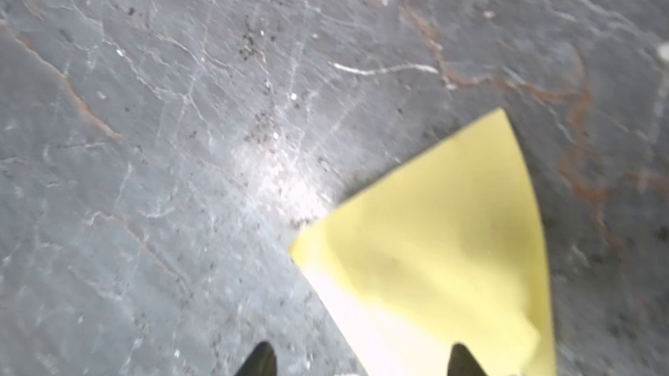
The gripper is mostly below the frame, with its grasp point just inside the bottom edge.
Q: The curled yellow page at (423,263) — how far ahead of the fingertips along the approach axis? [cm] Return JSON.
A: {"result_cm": 2.9}
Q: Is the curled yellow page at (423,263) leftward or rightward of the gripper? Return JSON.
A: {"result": "right"}
